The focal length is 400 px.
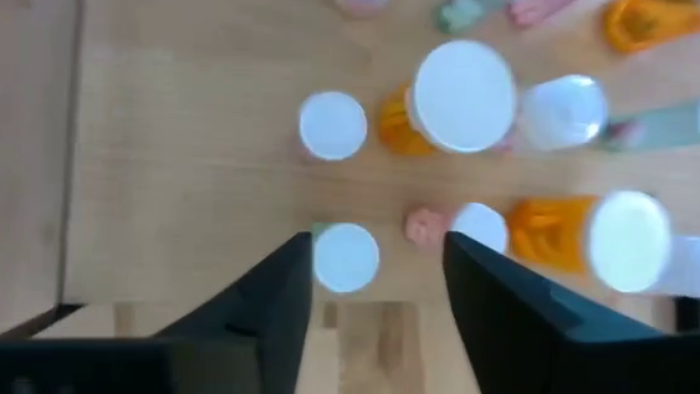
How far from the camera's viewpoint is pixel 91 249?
0.189 metres

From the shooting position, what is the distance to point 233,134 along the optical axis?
0.655 feet

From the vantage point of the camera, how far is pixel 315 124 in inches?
6.17

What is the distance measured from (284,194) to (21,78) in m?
0.161

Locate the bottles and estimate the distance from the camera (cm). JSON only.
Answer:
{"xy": [464, 95], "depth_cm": 15.3}

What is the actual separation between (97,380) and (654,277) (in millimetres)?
222

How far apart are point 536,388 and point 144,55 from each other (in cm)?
20.4

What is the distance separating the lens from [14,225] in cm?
22.0

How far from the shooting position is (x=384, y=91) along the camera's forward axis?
215mm

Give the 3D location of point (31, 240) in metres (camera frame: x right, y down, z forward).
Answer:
(-0.176, 0.024, 0.222)

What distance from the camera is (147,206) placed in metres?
0.193

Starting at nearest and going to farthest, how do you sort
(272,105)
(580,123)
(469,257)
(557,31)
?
(469,257) < (580,123) < (272,105) < (557,31)

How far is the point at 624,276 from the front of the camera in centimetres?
18.3

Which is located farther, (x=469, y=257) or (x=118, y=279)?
(x=118, y=279)

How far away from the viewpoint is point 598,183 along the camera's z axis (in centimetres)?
24.4

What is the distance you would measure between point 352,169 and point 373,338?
11.8 cm

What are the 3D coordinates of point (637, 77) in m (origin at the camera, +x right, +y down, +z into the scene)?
(0.178, -0.074, 0.248)

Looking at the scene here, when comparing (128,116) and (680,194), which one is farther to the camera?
(680,194)
